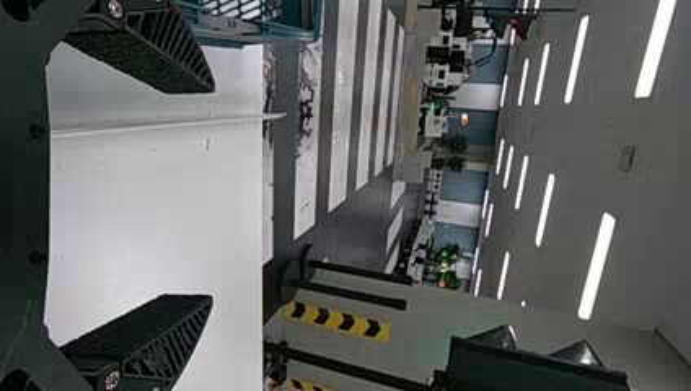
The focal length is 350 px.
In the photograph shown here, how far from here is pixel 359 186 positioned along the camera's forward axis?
433.7 cm

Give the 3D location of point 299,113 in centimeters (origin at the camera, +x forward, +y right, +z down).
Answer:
(245.9, -32.4, -56.2)

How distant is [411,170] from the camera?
6783 mm

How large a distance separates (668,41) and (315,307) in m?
3.70

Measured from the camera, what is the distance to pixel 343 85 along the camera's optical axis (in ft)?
10.65

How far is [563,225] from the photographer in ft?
16.26

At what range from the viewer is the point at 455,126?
13566 mm

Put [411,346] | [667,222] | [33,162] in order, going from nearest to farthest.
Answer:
1. [33,162]
2. [411,346]
3. [667,222]

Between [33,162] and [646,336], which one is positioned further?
[646,336]

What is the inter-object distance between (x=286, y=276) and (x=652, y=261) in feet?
9.44

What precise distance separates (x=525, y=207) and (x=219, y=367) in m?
7.91

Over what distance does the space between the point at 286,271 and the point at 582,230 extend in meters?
3.71

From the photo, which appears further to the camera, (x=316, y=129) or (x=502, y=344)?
(x=316, y=129)

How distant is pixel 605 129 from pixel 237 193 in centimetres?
473.2

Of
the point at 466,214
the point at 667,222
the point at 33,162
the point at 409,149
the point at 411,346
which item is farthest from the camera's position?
the point at 466,214

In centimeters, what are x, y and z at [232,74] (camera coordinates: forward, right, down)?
(50.3, -16.2, -17.1)

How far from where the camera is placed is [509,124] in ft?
36.04

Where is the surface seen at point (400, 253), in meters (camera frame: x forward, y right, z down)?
(9.818, 1.509, 1.653)

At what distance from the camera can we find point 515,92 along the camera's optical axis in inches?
420.89

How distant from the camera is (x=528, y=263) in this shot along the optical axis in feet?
21.16

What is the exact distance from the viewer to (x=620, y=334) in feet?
8.35

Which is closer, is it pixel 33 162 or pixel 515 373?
pixel 33 162

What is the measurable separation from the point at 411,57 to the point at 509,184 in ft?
16.21
